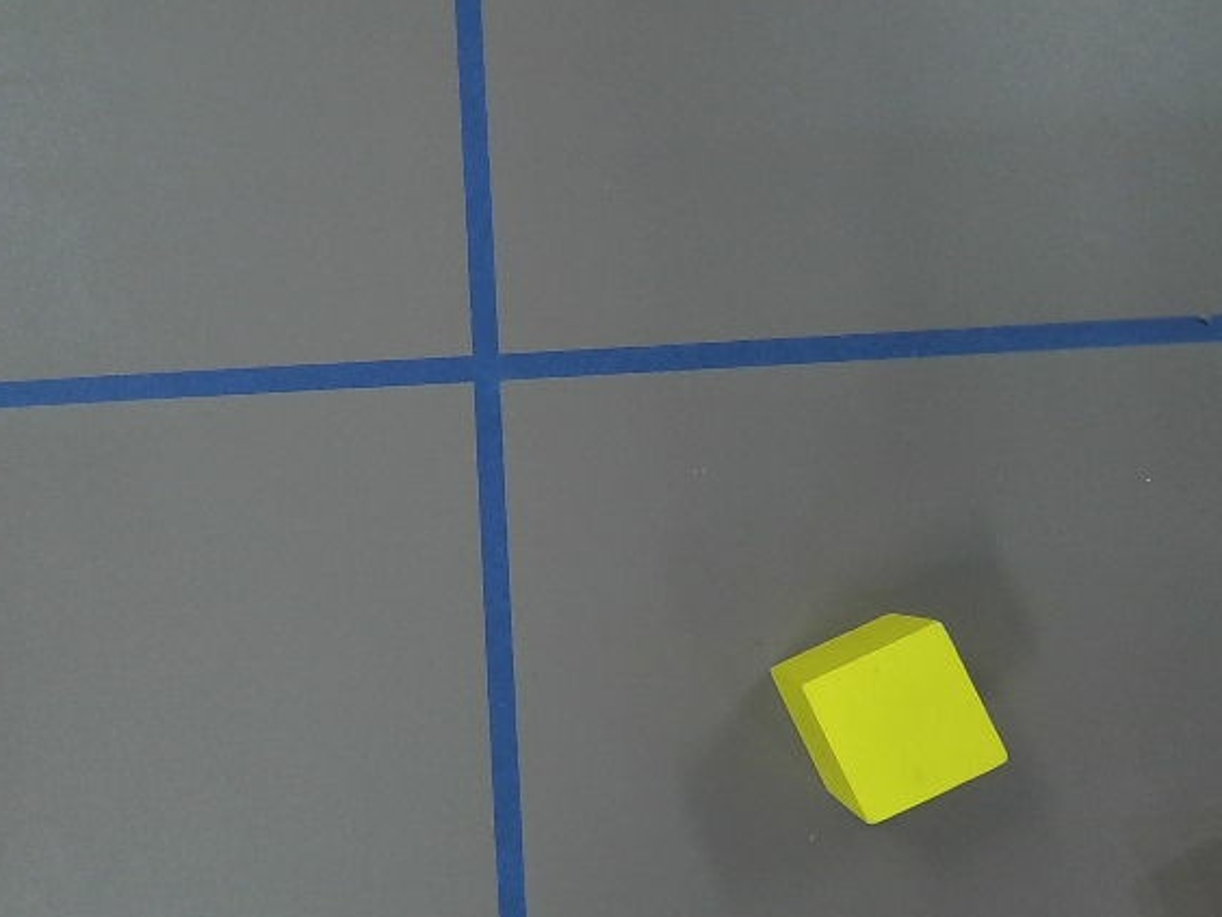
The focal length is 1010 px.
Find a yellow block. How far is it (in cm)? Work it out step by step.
Pixel: (891, 720)
Endpoints: (850, 632), (928, 796)
Apparent size = √((928 − 850)² + (796 − 632)²) = 182 px
Physical size ≈ 6.0 cm
Distance = focal length × physical size ÷ apparent size = 1010 × 6.0 ÷ 182 = 33.3 cm
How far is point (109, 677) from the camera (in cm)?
37.6
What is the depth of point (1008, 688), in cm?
36.7
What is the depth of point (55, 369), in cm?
38.3
